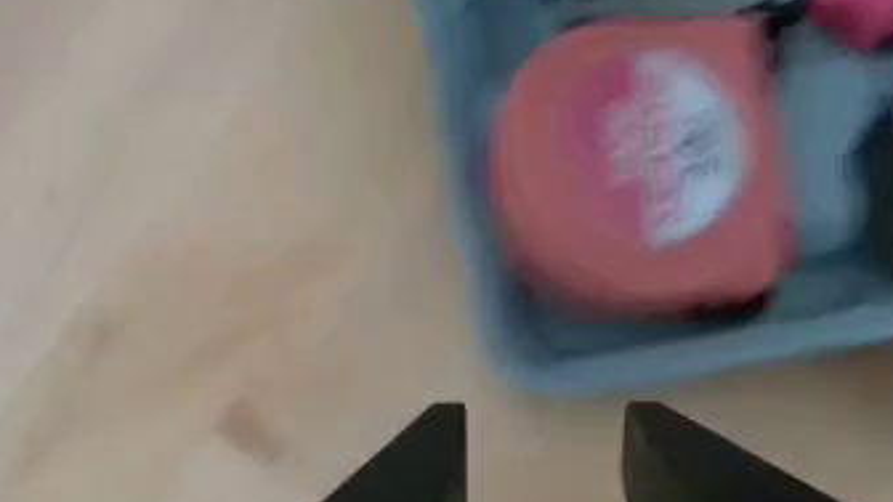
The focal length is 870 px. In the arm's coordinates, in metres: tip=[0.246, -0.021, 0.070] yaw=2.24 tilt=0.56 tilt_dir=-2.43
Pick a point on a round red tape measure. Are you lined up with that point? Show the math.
Round red tape measure: pixel (647, 131)
Going straight down, the gripper lands at: (527, 467)
Offset right in the image ≈ 0.024 m
Offset up in the image ≈ 0.066 m
Image right, in the arm's axes = (cos(yaw), sin(yaw)) = (cos(2.24), sin(2.24)) = (-0.620, 0.784)
Image up, in the arm's axes = (-sin(yaw), cos(yaw)) = (-0.784, -0.620)
Move = offset right · image right + offset up · image up = 0.024 · (-0.620, 0.784) + 0.066 · (-0.784, -0.620) = (-0.067, -0.022) m
New position = tip + move = (0.246, -0.021) + (-0.067, -0.022) = (0.179, -0.043) m
Distance to move = √((-0.067)² + (-0.022)²) = 0.071 m
Lined up (within 0.02 m)? 0.071 ≥ 0.02, so no
